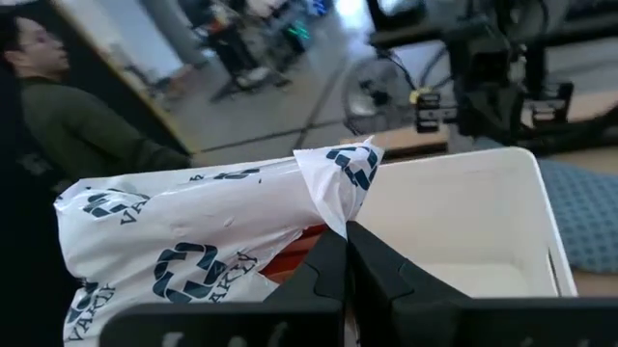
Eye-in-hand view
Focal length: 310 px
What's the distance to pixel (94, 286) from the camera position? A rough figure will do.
13 centimetres
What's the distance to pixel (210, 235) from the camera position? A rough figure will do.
12 centimetres
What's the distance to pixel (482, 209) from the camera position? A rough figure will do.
43 centimetres
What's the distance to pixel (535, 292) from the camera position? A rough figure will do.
41 centimetres
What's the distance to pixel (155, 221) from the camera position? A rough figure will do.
12 centimetres
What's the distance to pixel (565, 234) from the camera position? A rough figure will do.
43 centimetres
